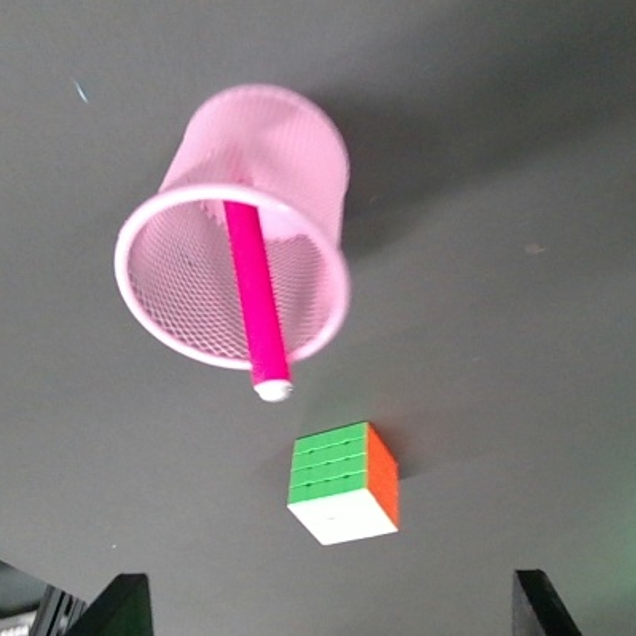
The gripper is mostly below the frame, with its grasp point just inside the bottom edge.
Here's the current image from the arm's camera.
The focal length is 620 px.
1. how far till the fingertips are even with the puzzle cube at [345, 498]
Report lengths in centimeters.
25.3 centimeters.
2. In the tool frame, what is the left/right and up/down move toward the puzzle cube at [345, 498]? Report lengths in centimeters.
Left 0.9 centimeters, then down 4.1 centimeters.
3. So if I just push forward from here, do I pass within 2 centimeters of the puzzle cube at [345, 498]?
No.
